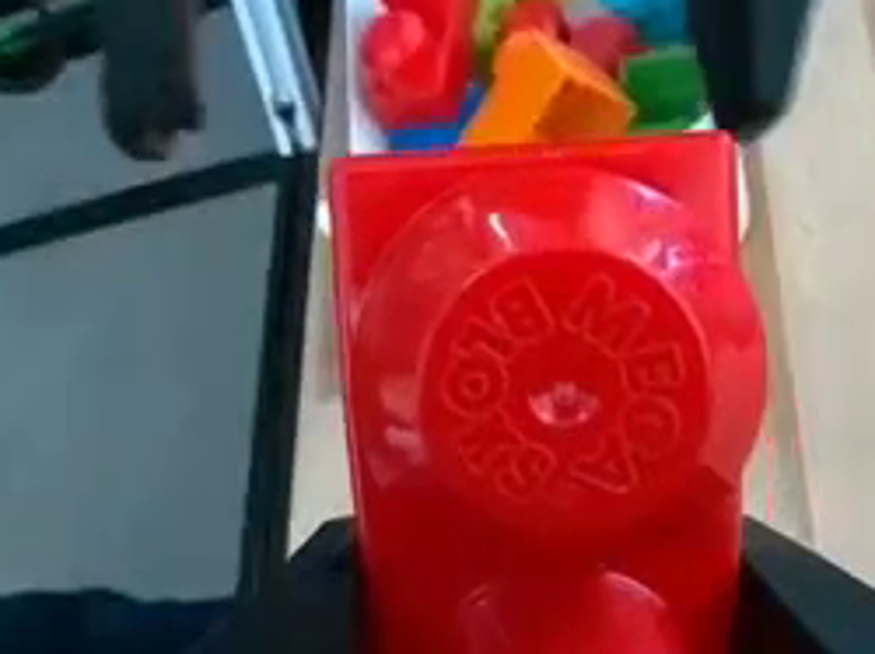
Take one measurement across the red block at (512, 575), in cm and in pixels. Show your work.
Actual span ≈ 2.7 cm
Endpoints: (370, 586), (737, 560)
Span in the image = sqrt((737 - 370)^2 + (586 - 560)^2) = 368 px
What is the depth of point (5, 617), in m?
0.990
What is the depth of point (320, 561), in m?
0.095
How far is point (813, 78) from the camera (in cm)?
41.7
